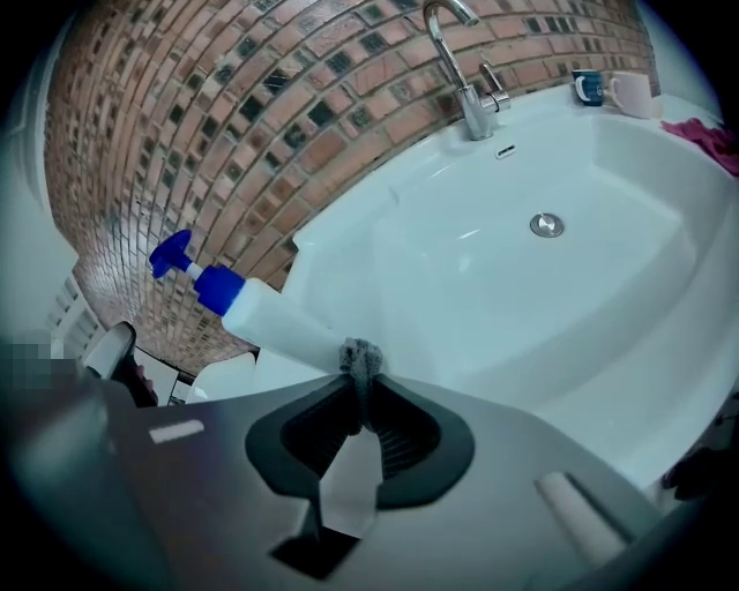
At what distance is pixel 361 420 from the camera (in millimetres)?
100

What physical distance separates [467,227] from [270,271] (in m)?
0.564

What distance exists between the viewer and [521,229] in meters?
0.208

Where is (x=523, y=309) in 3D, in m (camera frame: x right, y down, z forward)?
(0.206, 0.025, 0.183)

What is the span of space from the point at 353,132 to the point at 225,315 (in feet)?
1.300

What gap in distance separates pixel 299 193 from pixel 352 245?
203mm

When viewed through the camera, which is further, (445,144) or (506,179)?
(445,144)

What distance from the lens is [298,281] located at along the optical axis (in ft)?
1.121

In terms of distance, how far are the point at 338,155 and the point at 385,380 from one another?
0.416 meters

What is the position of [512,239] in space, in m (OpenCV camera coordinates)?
(0.218, -0.077, 0.212)

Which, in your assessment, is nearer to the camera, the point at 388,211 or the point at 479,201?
the point at 479,201

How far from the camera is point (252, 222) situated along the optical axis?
41.0 centimetres

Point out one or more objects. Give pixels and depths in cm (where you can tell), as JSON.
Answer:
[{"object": "blue pump", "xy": [176, 256]}, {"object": "small grey cloth", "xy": [361, 356], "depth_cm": 10.5}, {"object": "white bottle", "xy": [282, 326]}]

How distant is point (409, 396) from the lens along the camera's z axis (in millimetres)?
74

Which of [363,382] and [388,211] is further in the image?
[388,211]

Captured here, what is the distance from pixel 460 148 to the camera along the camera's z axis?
258 millimetres

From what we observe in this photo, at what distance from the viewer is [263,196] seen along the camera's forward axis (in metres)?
0.366

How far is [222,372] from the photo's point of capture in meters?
1.056
